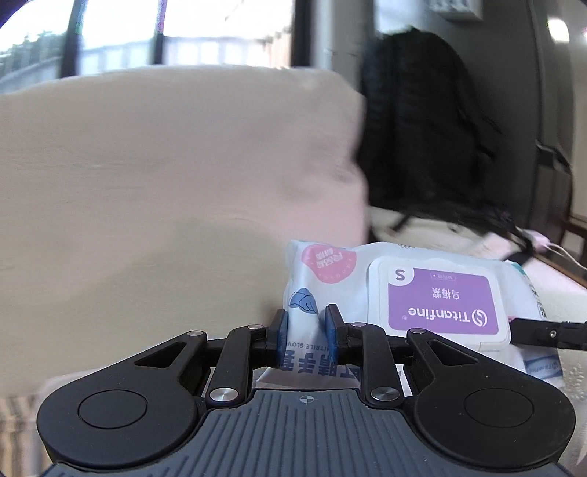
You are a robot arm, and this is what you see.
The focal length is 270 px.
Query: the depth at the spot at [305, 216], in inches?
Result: That's 18.0 inches.
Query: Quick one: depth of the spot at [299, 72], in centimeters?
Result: I'd say 42.7 centimeters.
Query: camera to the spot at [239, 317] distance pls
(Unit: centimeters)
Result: The spot at [239, 317] sits about 41.6 centimeters away.
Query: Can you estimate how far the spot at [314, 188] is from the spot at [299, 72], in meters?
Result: Roughly 0.224 meters.
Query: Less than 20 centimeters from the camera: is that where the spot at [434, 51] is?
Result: nope
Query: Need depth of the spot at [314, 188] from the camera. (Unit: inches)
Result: 18.1 inches or so.
